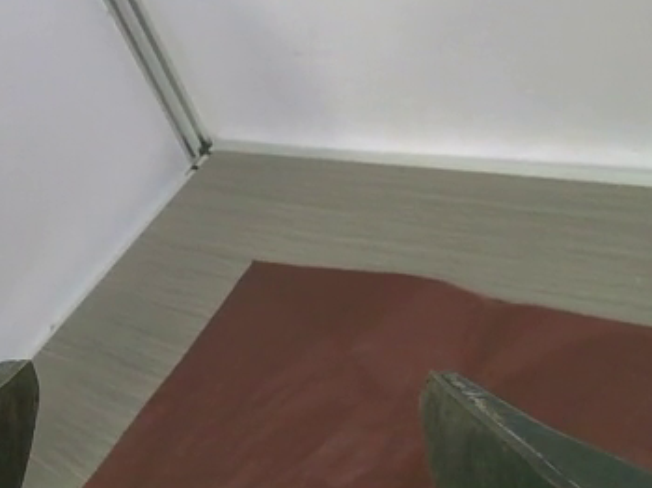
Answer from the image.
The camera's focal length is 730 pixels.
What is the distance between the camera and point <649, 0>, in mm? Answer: 595 mm
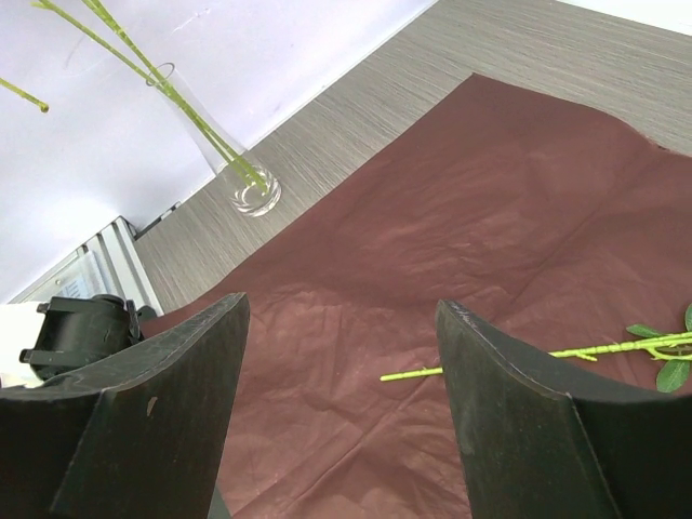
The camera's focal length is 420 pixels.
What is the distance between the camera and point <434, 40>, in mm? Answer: 650 mm
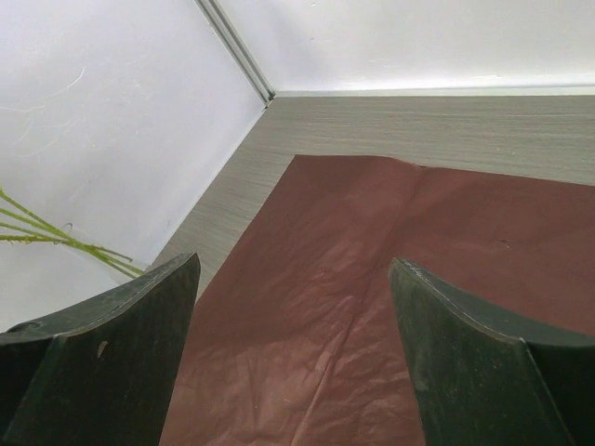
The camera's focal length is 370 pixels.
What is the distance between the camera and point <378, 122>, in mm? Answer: 652 mm
